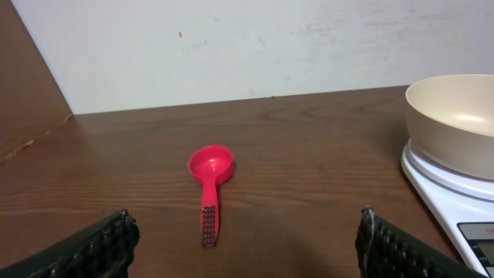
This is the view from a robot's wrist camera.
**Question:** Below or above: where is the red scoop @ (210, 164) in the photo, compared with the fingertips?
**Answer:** The red scoop @ (210, 164) appears above the fingertips in the photo.

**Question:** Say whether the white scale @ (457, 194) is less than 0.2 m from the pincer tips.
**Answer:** no

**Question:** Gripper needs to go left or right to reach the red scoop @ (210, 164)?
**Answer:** Looks like left.

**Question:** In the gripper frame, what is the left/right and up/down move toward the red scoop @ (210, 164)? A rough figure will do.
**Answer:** To center the red scoop @ (210, 164) on the tool axis, the gripper moves 6 cm to the left and 13 cm down.

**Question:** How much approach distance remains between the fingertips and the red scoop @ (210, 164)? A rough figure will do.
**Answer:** The red scoop @ (210, 164): 26 cm.

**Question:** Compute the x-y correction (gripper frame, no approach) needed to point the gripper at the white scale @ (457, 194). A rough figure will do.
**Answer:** It's 22 cm to the right and 10 cm down in the gripper's frame.

